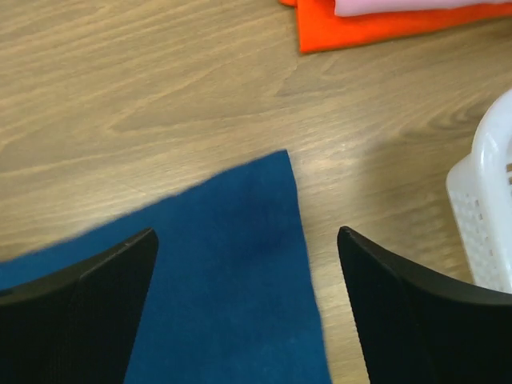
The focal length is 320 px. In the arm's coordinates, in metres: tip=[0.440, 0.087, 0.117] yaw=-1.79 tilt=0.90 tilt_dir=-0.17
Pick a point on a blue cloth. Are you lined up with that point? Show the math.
Blue cloth: pixel (230, 316)
Where the gripper would land if lowered straight down: (258, 222)
Gap right in the picture ≈ -0.023 m
Gap up in the picture ≈ -0.074 m
Picture right, in the arm's axes = (cos(yaw), sin(yaw)) = (cos(-1.79), sin(-1.79)) = (-0.217, -0.976)
Picture up, in the arm's axes = (-sin(yaw), cos(yaw)) = (0.976, -0.217)
Move = gap right × picture right + gap up × picture up = -0.023 × (-0.217, -0.976) + (-0.074) × (0.976, -0.217) = (-0.067, 0.039) m
New position = tip + move = (0.440, 0.087) + (-0.067, 0.039) = (0.373, 0.126) m
Length of the move = √((-0.067)² + 0.039²) = 0.078 m
Lined up (within 0.02 m)? 0.078 ≥ 0.02, so no
